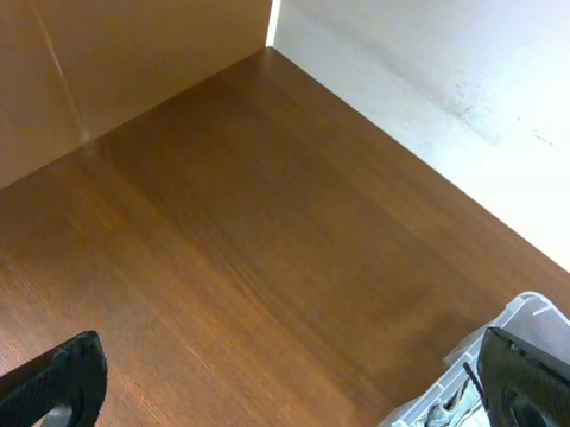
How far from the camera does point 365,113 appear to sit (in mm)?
757

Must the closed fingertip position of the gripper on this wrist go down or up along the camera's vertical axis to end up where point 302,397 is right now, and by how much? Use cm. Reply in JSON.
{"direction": "down", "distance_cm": 19.8}

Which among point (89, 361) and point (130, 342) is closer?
point (89, 361)

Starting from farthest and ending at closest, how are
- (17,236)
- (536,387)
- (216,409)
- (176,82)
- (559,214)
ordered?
(176,82)
(559,214)
(17,236)
(216,409)
(536,387)

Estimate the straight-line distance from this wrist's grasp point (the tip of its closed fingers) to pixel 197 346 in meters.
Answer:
0.436

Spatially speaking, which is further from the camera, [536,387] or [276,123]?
[276,123]

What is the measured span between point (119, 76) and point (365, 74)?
0.416 meters

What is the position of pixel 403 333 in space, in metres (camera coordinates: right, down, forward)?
(0.169, 0.172, 0.544)

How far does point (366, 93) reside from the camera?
726 mm

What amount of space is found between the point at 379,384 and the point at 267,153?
0.402m

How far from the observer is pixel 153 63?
0.619m

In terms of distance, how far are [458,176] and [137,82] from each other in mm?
573

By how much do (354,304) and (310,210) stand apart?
164 mm

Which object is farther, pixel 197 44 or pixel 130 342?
pixel 197 44

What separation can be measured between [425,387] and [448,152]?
1.293ft

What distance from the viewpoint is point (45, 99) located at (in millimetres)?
519

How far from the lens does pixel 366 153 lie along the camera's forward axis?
708 mm

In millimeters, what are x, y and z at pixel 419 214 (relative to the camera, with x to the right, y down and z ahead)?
(232, 1, 657)

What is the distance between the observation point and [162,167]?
62.2cm

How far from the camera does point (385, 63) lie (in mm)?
661

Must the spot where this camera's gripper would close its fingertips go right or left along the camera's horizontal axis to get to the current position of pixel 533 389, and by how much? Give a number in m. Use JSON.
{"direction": "right", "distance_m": 0.046}

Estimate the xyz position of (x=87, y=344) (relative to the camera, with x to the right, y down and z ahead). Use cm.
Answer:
(-4.5, 3.0, 8.9)

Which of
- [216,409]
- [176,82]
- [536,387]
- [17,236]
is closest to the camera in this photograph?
[536,387]

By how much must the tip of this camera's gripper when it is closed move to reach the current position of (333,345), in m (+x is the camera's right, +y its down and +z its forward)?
(0.064, 0.145, 0.425)

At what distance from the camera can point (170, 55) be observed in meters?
0.633

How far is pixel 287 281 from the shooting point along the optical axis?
1.827 feet

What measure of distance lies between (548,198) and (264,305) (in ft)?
1.562
